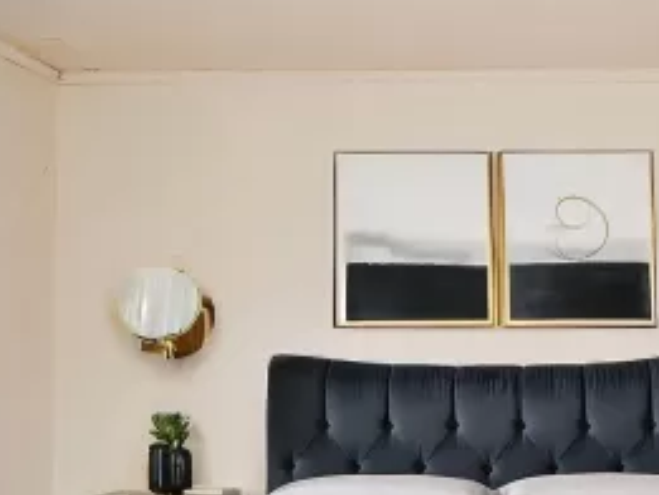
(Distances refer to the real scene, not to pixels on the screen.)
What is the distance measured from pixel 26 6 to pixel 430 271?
6.46 ft

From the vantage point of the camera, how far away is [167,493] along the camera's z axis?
4.79 metres

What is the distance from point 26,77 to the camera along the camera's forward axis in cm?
508

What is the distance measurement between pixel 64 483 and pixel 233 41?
2184 millimetres

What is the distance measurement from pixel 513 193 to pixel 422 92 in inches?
25.0

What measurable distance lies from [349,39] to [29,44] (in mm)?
1373

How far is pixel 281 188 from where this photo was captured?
5.12 m

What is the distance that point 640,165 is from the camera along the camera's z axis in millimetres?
4828

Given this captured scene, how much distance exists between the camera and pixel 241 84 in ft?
17.0

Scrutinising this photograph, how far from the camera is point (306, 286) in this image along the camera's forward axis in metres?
5.06

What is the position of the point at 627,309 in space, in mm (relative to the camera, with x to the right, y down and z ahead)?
(1362, 280, 4771)

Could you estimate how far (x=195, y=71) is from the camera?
5216 mm

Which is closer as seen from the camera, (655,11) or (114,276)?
(655,11)

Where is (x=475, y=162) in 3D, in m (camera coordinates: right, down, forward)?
(0.68, -0.39, 4.95)

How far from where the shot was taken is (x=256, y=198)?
5.14 meters

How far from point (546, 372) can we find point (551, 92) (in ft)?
4.30

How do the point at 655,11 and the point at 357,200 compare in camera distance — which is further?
the point at 357,200

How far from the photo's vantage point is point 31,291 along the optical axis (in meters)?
5.08

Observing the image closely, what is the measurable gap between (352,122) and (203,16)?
102cm

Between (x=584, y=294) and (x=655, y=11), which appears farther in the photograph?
(x=584, y=294)

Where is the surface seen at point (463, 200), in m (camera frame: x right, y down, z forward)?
(0.62, -0.22, 4.94)
